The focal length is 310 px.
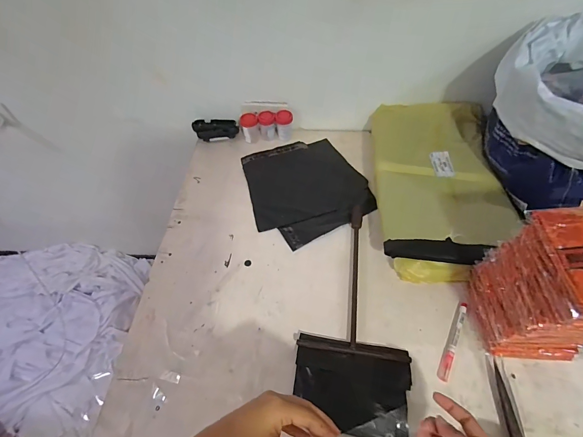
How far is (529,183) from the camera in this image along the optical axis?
0.564 metres

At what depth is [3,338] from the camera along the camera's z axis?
3.986 feet

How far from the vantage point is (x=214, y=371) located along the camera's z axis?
50.1cm

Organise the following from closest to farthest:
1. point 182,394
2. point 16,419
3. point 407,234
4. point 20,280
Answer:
point 182,394, point 407,234, point 16,419, point 20,280

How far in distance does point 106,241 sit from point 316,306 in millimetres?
1517

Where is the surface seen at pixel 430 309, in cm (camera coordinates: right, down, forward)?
(24.7, 16.3, 54.9)

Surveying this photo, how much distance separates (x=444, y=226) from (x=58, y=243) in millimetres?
1642

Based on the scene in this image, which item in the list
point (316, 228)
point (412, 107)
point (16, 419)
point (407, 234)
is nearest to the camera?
point (407, 234)

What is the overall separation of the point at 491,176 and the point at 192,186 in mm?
654

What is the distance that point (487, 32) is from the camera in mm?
663

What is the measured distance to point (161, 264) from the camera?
61.7 cm

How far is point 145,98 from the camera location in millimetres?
1515

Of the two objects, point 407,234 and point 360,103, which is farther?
point 360,103

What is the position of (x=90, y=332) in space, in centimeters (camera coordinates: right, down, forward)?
(-81.6, 46.5, 125.3)

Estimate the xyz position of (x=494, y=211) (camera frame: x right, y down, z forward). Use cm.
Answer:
(39.0, -1.3, 59.3)

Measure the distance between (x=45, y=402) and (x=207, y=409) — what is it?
41.78 inches

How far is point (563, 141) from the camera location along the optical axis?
1.581ft

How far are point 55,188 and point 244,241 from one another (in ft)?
3.700

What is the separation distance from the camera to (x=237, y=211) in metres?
0.688

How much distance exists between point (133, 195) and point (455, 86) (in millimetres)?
1582

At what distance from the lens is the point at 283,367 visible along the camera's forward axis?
1.622 ft

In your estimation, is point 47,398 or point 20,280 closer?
point 47,398
